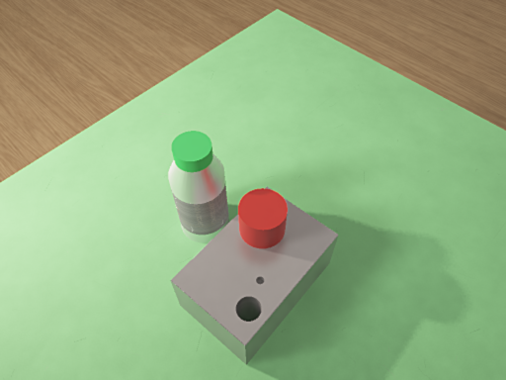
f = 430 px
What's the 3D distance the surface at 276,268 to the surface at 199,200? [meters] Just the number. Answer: 0.08
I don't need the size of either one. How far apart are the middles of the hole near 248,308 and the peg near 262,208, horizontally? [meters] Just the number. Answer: 0.07
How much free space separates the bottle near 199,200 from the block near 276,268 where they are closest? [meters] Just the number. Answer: 0.02
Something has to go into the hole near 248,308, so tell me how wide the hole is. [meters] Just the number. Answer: 0.02
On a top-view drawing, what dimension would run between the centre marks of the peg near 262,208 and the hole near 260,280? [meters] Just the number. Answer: 0.04
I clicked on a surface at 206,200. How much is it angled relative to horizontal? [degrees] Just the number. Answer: 89
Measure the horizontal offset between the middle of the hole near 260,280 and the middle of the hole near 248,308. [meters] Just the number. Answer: 0.02
